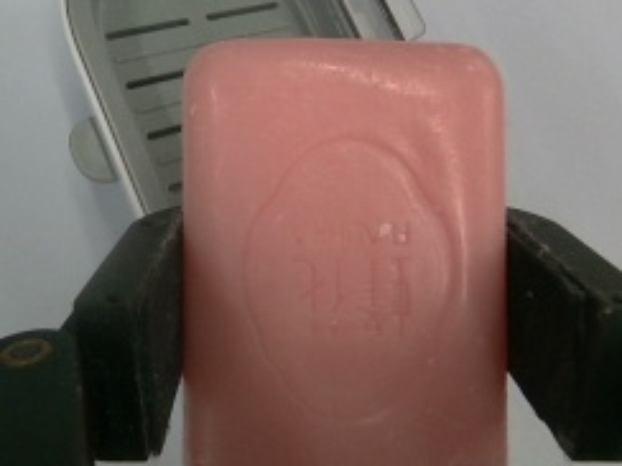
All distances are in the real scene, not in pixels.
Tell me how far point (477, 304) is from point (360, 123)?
0.029 meters

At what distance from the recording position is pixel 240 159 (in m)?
0.074

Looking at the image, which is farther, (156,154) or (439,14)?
(439,14)

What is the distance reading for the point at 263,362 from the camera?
0.074 meters

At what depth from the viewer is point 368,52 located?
0.076 meters

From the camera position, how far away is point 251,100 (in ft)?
0.243

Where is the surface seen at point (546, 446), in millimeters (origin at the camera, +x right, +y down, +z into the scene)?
(81, 73, 193)

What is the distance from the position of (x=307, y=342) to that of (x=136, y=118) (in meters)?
0.102

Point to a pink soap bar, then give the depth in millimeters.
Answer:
[342,286], 74 millimeters

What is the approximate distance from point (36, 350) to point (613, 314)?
0.066 meters

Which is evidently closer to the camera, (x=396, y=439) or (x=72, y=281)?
(x=396, y=439)

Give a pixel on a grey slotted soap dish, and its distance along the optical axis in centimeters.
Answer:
(177, 19), 16.4 centimeters

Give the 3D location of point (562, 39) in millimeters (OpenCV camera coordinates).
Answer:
(101, -78, 224)

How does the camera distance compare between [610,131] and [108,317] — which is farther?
[610,131]

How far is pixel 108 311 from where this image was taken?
0.062 m

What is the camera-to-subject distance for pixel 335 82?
7.4 centimetres

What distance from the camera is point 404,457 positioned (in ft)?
0.248

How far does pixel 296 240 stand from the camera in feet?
0.242

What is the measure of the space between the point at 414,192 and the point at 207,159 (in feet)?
0.092
